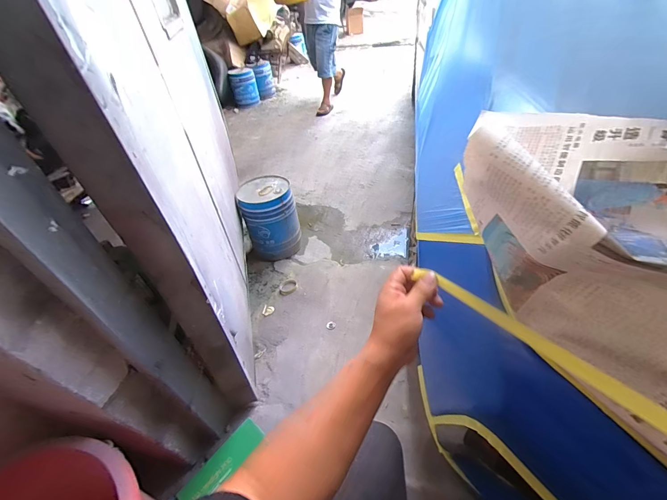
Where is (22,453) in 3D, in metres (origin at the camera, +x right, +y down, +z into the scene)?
(-0.538, 0.352, 0.552)

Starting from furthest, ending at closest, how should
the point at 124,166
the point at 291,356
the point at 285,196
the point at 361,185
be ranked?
the point at 361,185, the point at 285,196, the point at 291,356, the point at 124,166

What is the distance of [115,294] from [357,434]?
439 mm

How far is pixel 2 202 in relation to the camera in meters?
0.369

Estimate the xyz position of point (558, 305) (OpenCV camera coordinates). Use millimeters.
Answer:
(228, 56, 324)

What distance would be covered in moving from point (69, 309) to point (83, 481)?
1.279 feet

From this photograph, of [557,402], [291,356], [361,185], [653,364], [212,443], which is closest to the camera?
[653,364]

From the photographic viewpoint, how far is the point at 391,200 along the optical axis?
6.743 ft

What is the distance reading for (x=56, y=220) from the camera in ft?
1.402

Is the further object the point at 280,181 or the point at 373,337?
the point at 280,181

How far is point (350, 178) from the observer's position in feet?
7.554

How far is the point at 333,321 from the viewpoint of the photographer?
123.6 centimetres

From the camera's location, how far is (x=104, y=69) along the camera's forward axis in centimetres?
44.3

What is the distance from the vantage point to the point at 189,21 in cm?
132.8

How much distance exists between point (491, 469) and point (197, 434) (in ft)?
2.320

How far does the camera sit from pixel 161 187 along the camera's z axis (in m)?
0.545

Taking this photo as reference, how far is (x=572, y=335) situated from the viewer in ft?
1.052

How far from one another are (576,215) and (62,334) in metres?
0.646

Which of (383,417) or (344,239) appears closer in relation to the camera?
(383,417)

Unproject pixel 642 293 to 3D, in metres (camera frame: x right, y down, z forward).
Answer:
(0.256, 0.036, 0.265)

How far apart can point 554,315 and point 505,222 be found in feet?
0.388

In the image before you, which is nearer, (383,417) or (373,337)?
(373,337)

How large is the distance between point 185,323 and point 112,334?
0.467 feet
